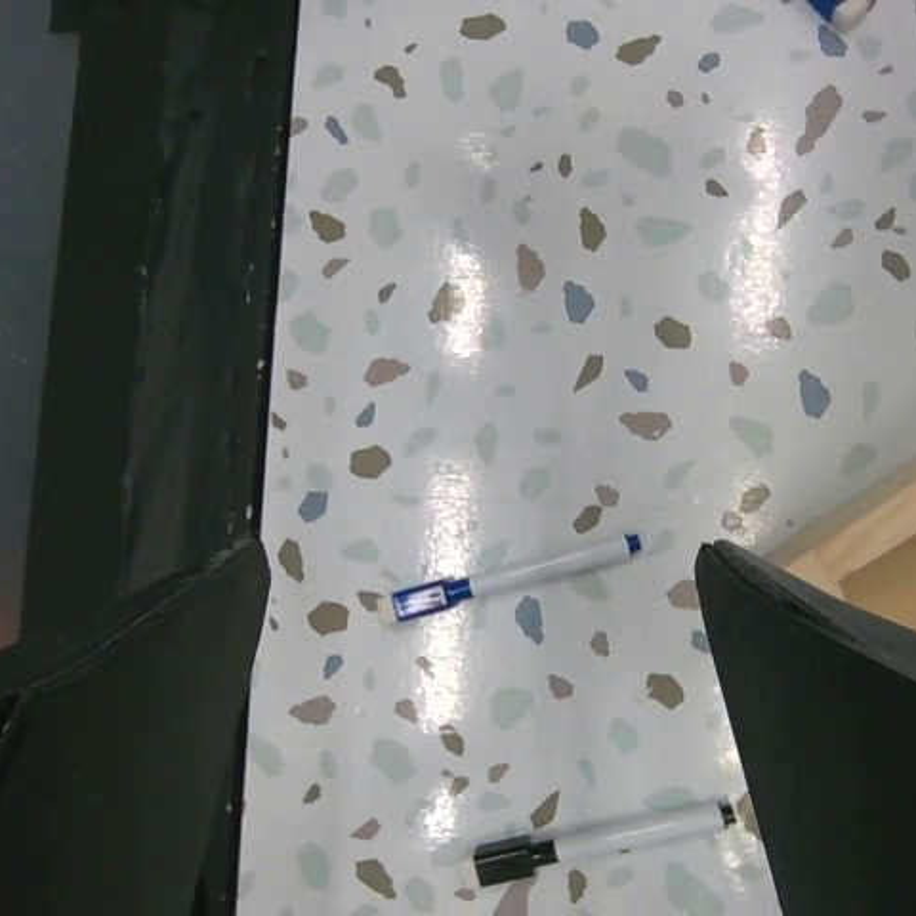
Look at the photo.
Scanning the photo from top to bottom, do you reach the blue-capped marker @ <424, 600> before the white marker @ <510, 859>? Yes.
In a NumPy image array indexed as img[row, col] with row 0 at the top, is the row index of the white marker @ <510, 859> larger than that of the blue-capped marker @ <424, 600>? Yes.
